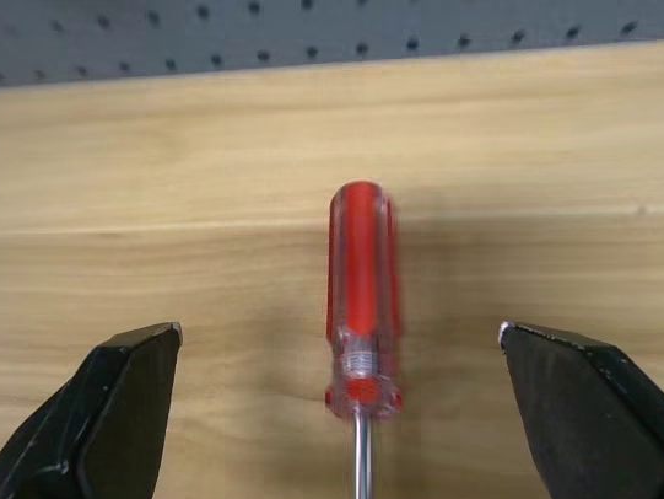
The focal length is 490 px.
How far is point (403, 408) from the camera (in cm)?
14.1
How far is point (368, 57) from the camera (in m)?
0.223
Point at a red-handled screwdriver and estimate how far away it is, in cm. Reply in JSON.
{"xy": [363, 306], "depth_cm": 14.3}
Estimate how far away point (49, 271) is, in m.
0.186
